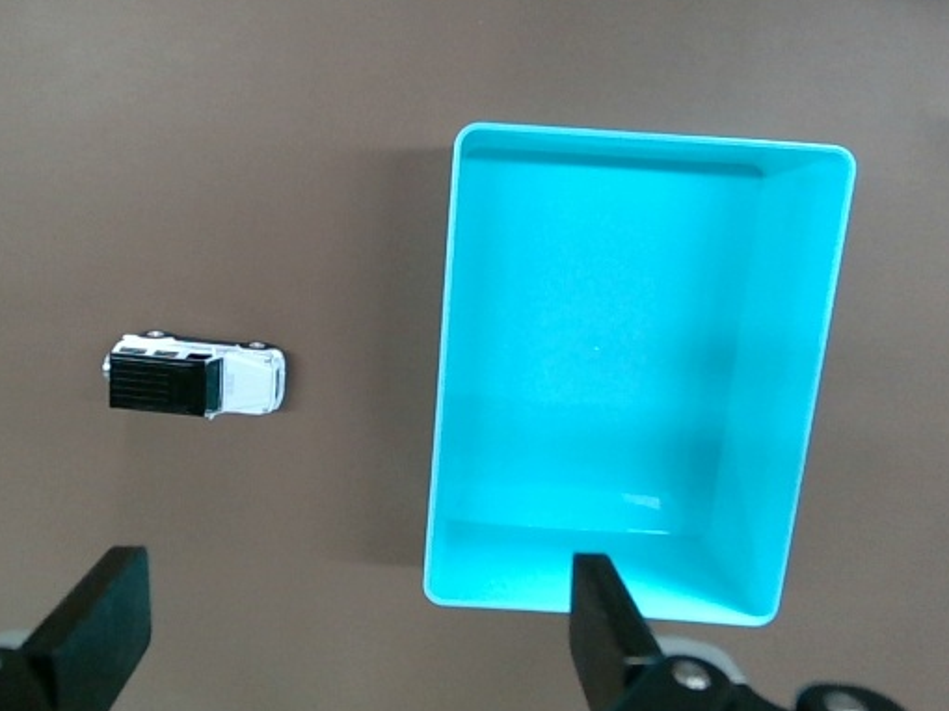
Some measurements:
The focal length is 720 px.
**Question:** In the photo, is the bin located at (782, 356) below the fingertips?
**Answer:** No.

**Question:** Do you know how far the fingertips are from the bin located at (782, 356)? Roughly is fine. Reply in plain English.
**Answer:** Around 0.42 m, I'd say.

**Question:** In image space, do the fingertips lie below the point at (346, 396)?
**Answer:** Yes.

